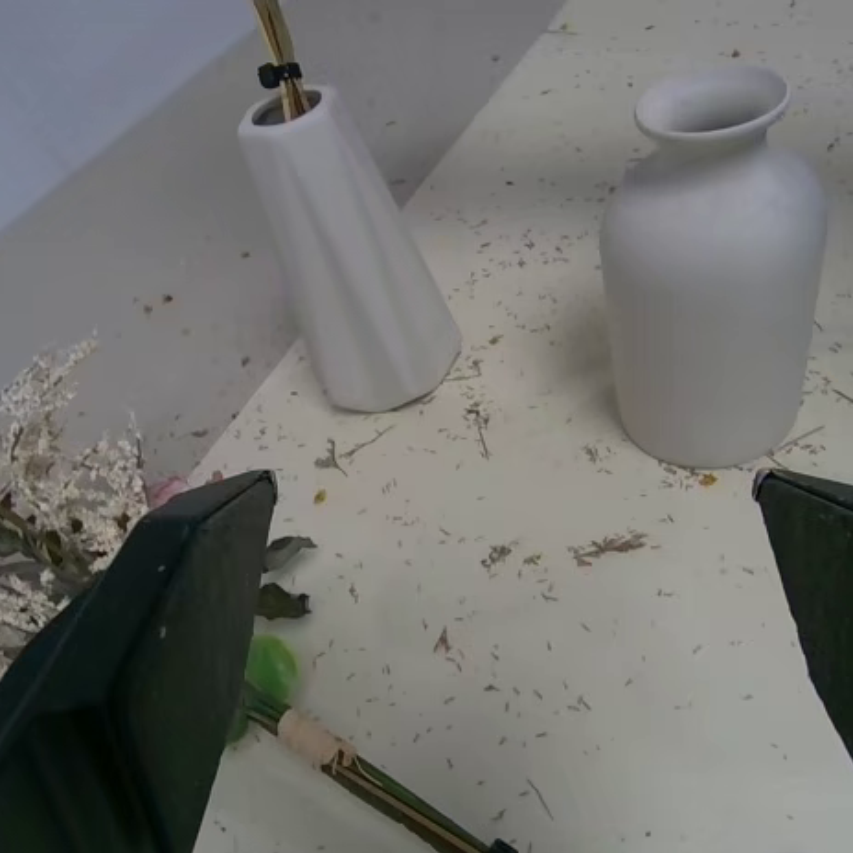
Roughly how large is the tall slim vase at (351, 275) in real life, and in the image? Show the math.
Real size ≈ 14.1 cm
Opposite edges: (270, 100), (408, 399)
Apparent size = √((408 − 270)² + (399 − 100)²) = 329 px
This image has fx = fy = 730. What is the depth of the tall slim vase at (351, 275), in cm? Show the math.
Distance = focal length × real size / apparent size = 730 × 14.1 / 329 = 31.3 cm
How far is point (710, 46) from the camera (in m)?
0.527
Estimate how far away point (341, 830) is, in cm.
23.7
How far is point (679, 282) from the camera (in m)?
0.230
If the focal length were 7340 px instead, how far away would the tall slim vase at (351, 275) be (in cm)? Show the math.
Distance = focal length × real size / apparent size = 7340 × 14.1 / 329 = 314.6 cm
